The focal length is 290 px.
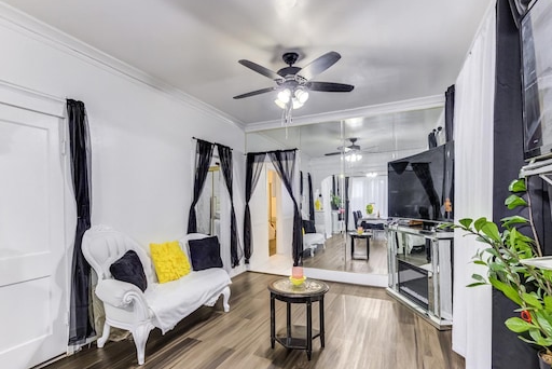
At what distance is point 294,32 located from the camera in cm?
270

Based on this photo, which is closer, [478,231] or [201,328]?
[478,231]

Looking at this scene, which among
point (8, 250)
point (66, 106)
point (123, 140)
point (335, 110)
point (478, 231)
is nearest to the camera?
point (478, 231)

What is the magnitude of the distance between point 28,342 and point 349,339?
2.89 metres

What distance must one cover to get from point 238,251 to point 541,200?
4458 millimetres

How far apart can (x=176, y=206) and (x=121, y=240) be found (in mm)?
1052

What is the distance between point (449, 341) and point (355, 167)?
287 cm

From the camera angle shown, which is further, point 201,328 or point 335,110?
point 335,110

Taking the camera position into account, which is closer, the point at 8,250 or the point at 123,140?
the point at 8,250

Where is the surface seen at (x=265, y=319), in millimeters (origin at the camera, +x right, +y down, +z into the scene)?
(-125, 1620, 3334)

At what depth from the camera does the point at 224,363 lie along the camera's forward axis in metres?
2.42

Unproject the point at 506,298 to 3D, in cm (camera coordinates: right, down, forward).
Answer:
(110, 55, 139)

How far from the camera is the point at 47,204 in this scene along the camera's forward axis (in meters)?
2.49

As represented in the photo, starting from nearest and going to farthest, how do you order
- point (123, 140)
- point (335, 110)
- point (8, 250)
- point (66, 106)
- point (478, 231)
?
point (478, 231)
point (8, 250)
point (66, 106)
point (123, 140)
point (335, 110)

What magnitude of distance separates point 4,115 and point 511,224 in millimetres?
3441

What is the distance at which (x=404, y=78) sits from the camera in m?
3.76

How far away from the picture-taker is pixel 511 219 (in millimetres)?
1201

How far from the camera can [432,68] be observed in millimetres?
3499

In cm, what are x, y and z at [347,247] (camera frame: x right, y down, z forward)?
(125, 112, 504)

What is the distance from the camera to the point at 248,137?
5.84 m

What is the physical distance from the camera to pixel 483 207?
2.09m

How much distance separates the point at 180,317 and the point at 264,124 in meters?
3.84

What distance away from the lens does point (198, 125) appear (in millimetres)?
4497
